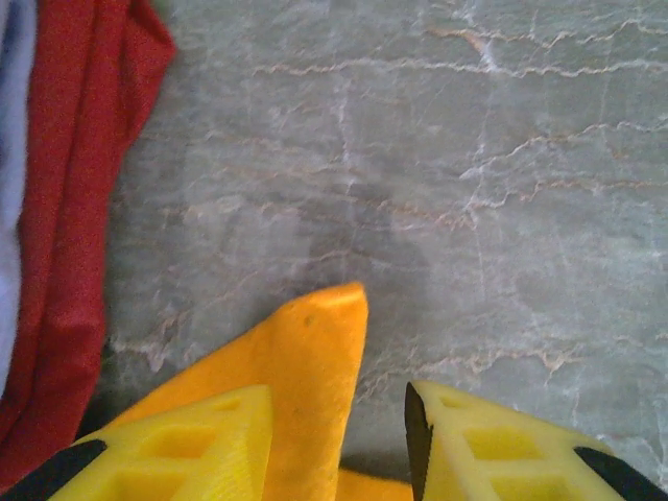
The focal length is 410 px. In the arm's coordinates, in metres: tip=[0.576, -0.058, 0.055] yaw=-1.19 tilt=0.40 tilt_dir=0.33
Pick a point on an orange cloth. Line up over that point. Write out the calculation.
Orange cloth: pixel (303, 352)
Where the gripper would land: (333, 375)
Offset right in the picture ≈ -0.008 m
Offset up in the picture ≈ 0.007 m
Picture right, in the arm's axes = (cos(yaw), sin(yaw)) = (cos(-1.19), sin(-1.19)) = (0.372, -0.928)
Picture up, in the arm's axes = (-sin(yaw), cos(yaw)) = (0.928, 0.372)
Move = offset right * picture right + offset up * picture up = -0.008 * (0.372, -0.928) + 0.007 * (0.928, 0.372) = (0.004, 0.010) m
Target = tip + move = (0.576, -0.058) + (0.004, 0.010) = (0.580, -0.048) m
Length of the move = sqrt(0.004^2 + 0.010^2) = 0.011 m
Lined up already (within 0.02 m)? 0.011 < 0.02, so yes
